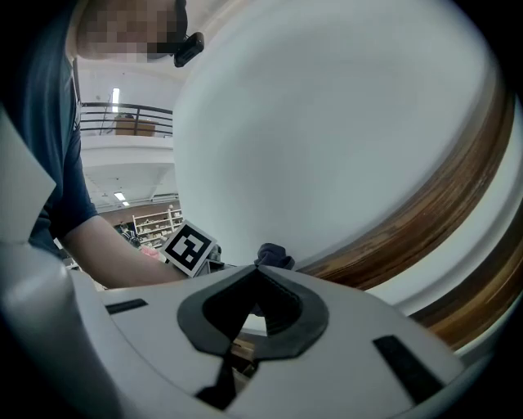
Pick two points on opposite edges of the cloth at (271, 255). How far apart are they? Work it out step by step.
True size: about 7.1 cm
Opposite edges: (257, 253), (292, 258)
Apparent size = sqrt((292 - 257)^2 + (258 - 253)^2) = 35 px
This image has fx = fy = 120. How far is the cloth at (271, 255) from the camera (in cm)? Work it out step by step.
Depth = focal length * true size / apparent size = 120 * 7.1 / 35 = 24.3 cm
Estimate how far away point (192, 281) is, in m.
0.07
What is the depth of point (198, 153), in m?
0.43
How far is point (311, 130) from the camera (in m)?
0.20
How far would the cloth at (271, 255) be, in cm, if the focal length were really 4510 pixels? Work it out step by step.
Depth = focal length * true size / apparent size = 4510 * 7.1 / 35 = 914.9 cm
